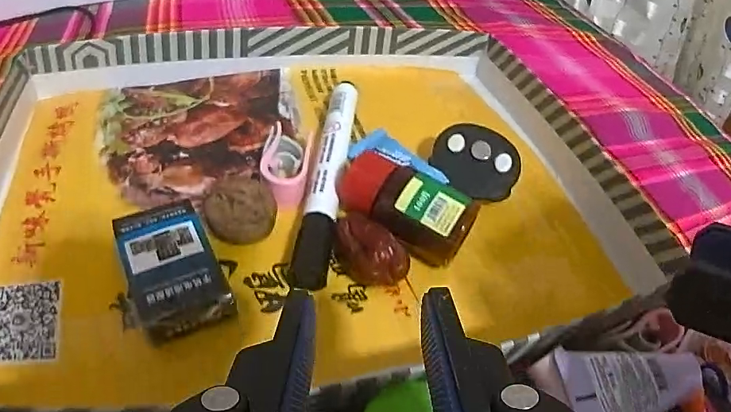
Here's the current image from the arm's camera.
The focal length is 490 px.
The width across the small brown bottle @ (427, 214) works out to 27 mm.
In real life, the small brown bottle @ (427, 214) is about 58 mm long.
